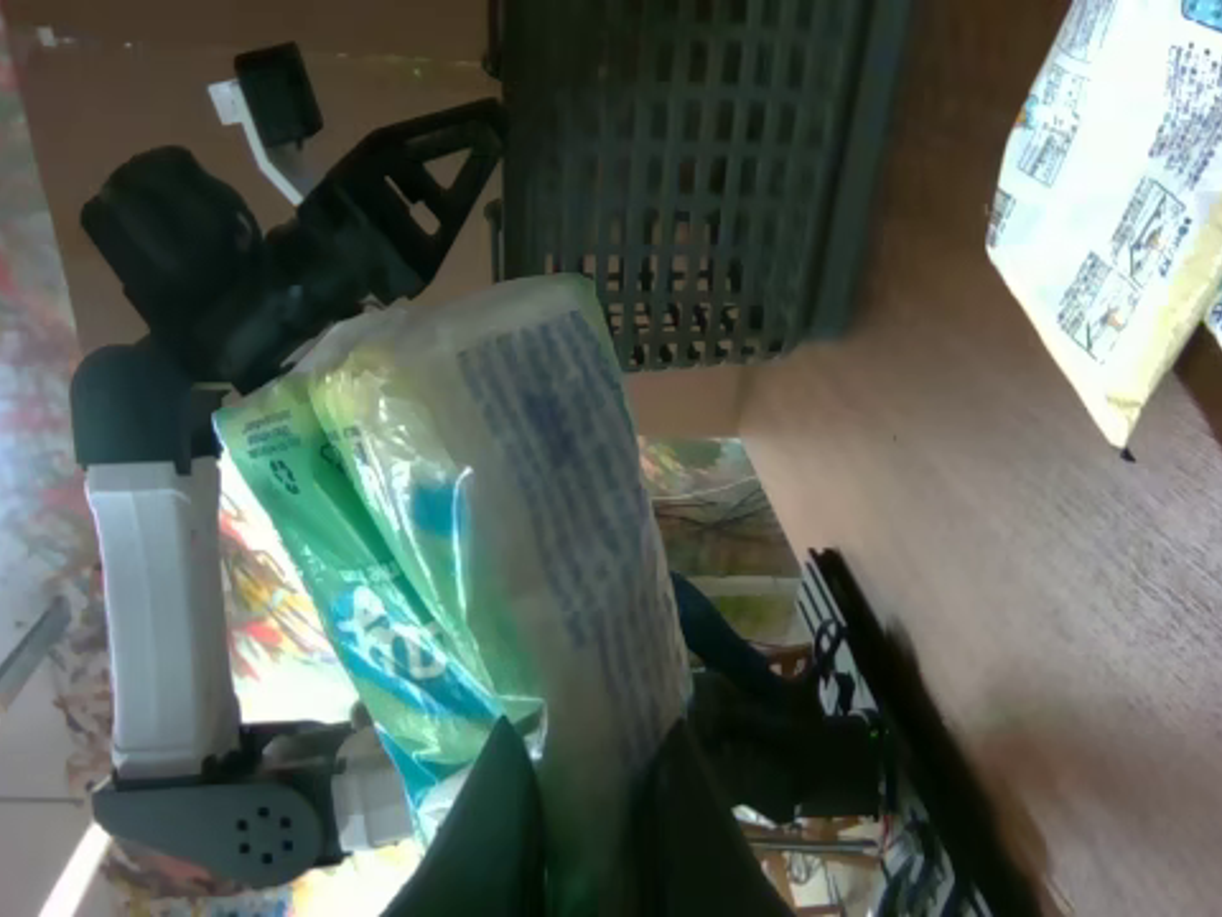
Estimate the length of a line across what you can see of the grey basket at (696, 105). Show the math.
Actual size ≈ 27.6 cm
Edge pixels: (505, 184), (871, 184)
Apparent size = 871 − 505 = 366 px
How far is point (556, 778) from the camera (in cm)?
7.9
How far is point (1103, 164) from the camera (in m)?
0.297
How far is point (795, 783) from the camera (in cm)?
49.0
